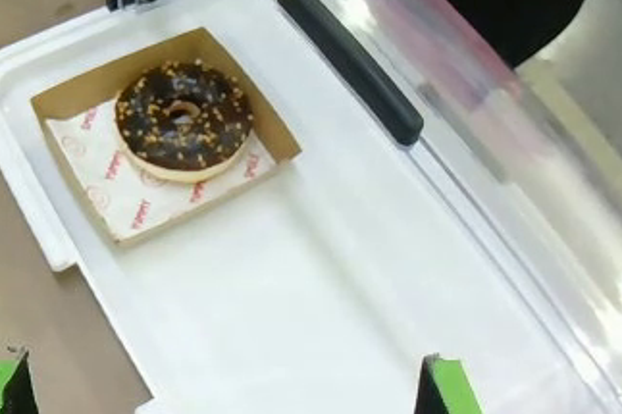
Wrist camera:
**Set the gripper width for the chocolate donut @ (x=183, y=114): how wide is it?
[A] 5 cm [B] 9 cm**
B

